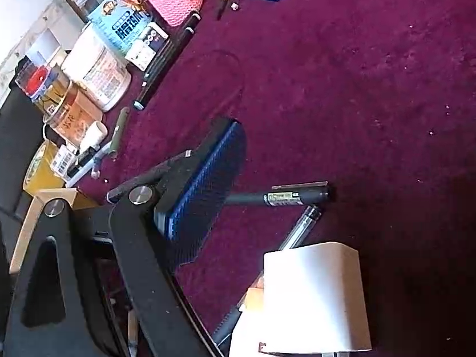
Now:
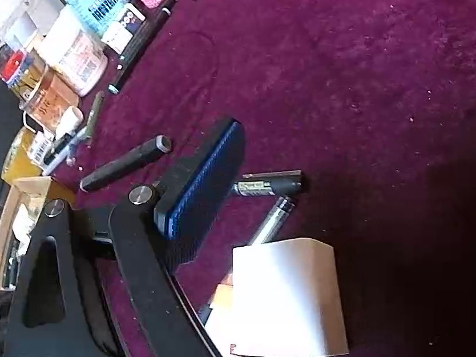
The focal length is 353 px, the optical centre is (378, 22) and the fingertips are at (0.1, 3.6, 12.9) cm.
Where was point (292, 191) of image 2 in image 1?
[319, 200]
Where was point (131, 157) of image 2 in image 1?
[158, 171]
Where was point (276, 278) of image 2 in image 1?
[303, 280]
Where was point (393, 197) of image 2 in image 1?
[415, 206]
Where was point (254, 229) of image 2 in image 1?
[285, 236]
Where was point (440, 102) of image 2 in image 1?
[458, 117]
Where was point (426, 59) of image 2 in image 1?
[445, 76]
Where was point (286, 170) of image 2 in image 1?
[313, 181]
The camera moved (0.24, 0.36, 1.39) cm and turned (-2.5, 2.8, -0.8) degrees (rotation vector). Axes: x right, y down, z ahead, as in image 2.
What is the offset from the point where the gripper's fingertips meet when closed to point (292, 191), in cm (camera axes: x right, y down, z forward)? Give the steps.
Same point in image 1: (319, 200)
Lens distortion: too large to triangulate
Estimated depth ≈ 17.1 cm
Right of the camera ≈ -4.7 cm
Down from the camera ≈ 9.1 cm
Offset = (right, down, depth) - fingertips = (-4.7, 9.1, 17.1) - (0.1, 3.6, 12.9) = (-4.8, 5.5, 4.2) cm
Between the fingers? no
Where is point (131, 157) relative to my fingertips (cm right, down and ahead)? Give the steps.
Same point in image 1: (158, 171)
Lens distortion: too large to triangulate
Estimated depth ≈ 23.2 cm
Right of the camera ≈ -21.4 cm
Down from the camera ≈ 11.7 cm
Offset = (right, down, depth) - fingertips = (-21.4, 11.7, 23.2) - (0.1, 3.6, 12.9) = (-21.5, 8.1, 10.3) cm
Between the fingers? no
